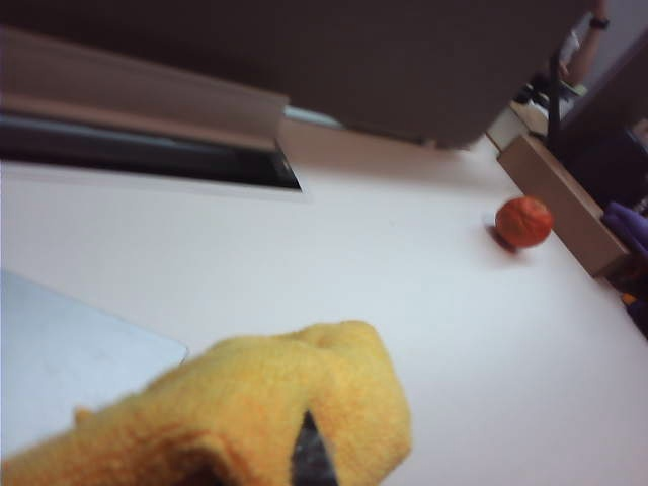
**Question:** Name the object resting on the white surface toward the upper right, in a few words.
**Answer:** A round orange-red fruit

**Question:** In this picture, how far from the camera is the fuzzy yellow folds seen at (253, 415)?
**Answer:** approx. 8.7 centimeters

**Question:** Determine whether the surface at (412, 192) is located at a distance greater than 36 centimeters from the camera. Answer yes or no.
**Answer:** yes

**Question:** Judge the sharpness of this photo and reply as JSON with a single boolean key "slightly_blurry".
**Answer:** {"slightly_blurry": true}

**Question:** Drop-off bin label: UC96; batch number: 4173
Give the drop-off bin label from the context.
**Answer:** UC96

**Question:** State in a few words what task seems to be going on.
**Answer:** Handling a fuzzy yellow item over a table

